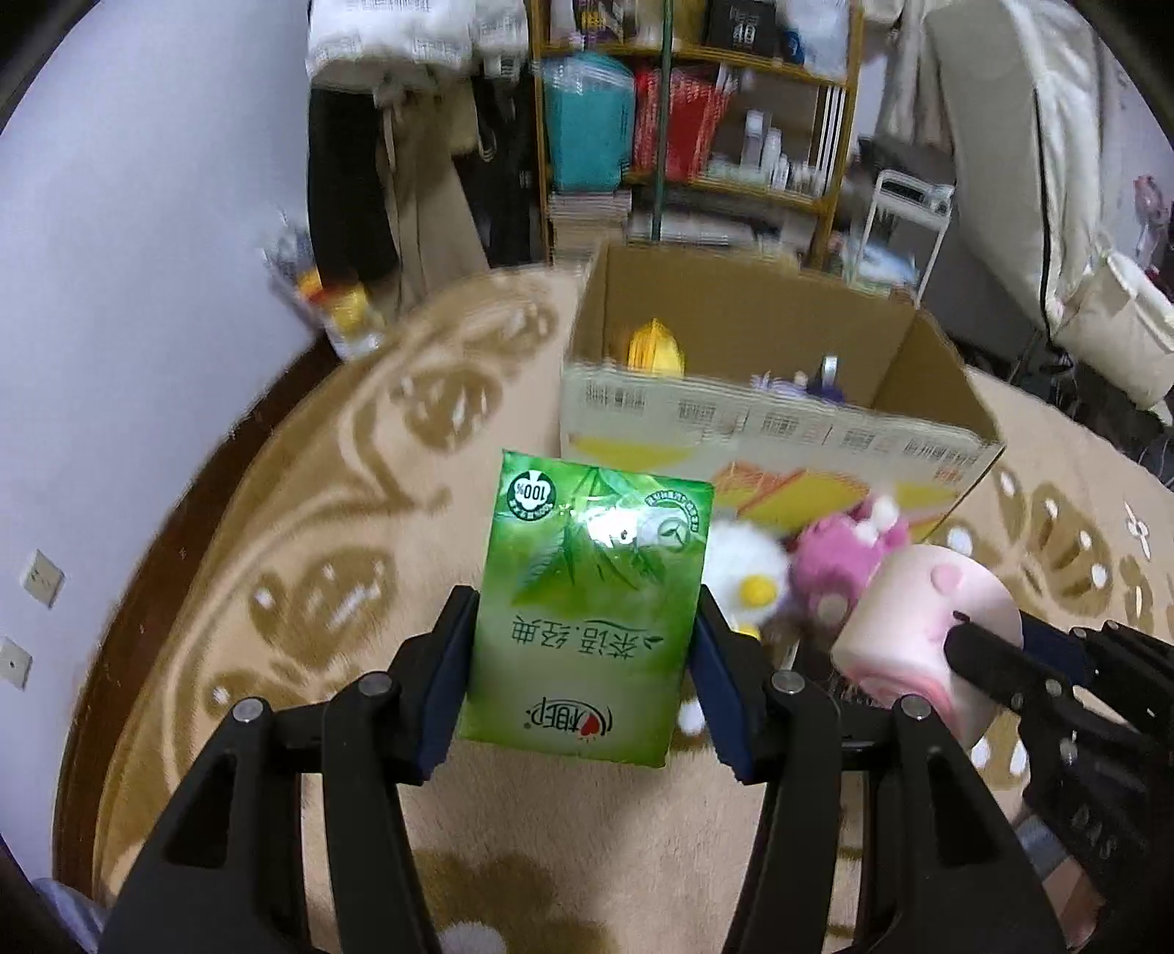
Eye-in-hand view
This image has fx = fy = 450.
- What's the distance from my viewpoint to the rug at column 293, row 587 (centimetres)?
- About 24.6 cm.
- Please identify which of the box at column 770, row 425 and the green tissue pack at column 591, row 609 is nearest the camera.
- The green tissue pack.
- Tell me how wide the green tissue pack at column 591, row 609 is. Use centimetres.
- About 4.9 cm.
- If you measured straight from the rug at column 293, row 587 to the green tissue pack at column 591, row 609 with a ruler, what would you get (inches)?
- About 9.6 in.
